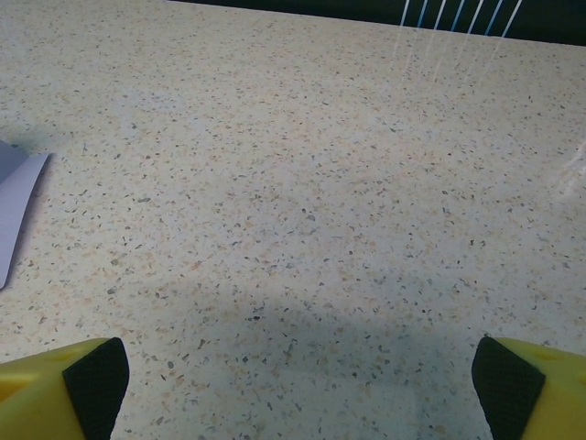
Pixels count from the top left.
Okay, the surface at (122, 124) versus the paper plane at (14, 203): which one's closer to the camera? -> the paper plane at (14, 203)
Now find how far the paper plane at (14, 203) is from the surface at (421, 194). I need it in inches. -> ~9.8 in
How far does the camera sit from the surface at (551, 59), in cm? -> ~35.3 cm
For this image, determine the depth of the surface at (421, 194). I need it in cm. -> ~23.0 cm
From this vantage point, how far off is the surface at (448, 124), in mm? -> ~278 mm
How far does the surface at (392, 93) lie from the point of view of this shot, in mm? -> ~301 mm
